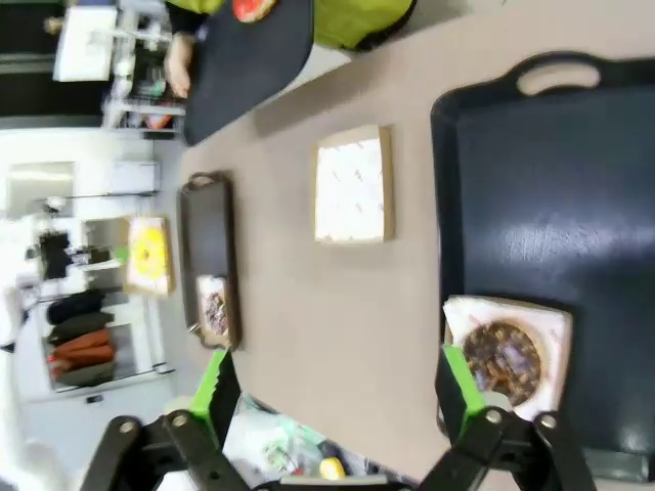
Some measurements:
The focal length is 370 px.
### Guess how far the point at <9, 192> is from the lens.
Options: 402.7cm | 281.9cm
281.9cm

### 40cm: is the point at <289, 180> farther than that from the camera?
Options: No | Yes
Yes

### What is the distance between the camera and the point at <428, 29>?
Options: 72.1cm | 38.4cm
38.4cm

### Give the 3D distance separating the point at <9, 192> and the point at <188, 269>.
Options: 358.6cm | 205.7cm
358.6cm

